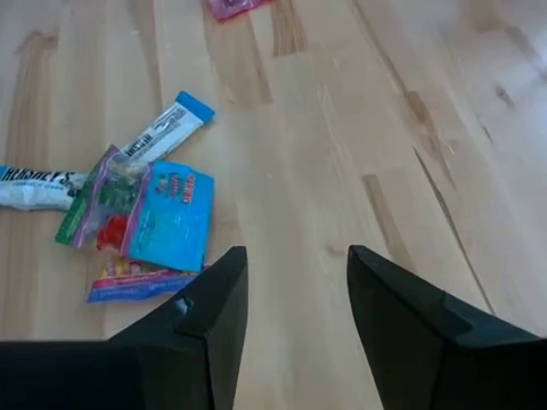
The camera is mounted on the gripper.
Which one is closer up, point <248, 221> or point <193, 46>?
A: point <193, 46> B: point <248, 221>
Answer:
B
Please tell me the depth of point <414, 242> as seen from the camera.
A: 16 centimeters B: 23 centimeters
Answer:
B
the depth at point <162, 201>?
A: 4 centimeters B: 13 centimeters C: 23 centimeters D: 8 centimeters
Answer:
C
